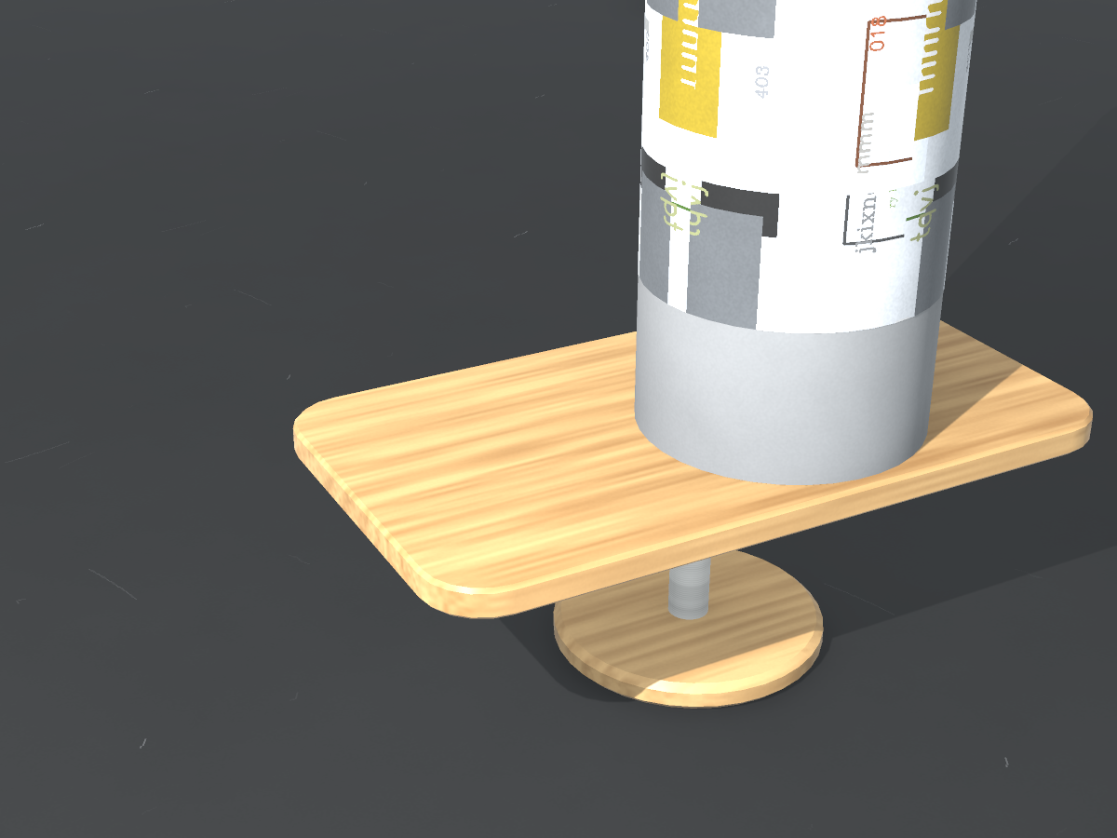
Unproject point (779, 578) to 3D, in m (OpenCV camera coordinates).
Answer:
(0.063, 0.046, 0.492)

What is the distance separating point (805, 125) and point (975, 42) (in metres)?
0.743

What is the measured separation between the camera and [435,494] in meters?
0.410

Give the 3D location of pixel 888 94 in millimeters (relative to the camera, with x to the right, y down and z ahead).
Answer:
(72, -71, 374)

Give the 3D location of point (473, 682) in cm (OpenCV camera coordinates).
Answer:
(-2.3, 7.0, 46.0)

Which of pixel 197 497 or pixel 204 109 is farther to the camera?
pixel 204 109

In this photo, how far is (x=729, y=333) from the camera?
402 mm

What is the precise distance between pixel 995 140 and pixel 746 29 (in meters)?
0.555

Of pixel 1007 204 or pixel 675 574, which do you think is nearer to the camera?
pixel 675 574

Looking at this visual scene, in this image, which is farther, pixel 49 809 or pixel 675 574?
pixel 675 574

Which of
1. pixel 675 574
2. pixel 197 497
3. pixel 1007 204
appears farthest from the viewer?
pixel 1007 204

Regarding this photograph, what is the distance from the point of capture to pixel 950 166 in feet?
1.309

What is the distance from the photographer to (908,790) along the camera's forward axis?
42.1 cm

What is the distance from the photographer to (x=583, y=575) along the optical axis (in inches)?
15.05

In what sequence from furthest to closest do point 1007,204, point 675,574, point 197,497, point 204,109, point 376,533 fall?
point 204,109 > point 1007,204 > point 197,497 > point 675,574 > point 376,533

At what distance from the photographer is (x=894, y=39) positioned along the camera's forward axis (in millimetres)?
369

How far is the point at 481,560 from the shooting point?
0.383 meters

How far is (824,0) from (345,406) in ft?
0.547

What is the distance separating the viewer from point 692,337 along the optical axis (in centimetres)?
40.9

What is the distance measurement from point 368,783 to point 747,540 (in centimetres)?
11.1

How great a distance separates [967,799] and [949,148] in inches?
6.15

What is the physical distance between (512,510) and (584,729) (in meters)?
0.072

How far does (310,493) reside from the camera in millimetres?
552
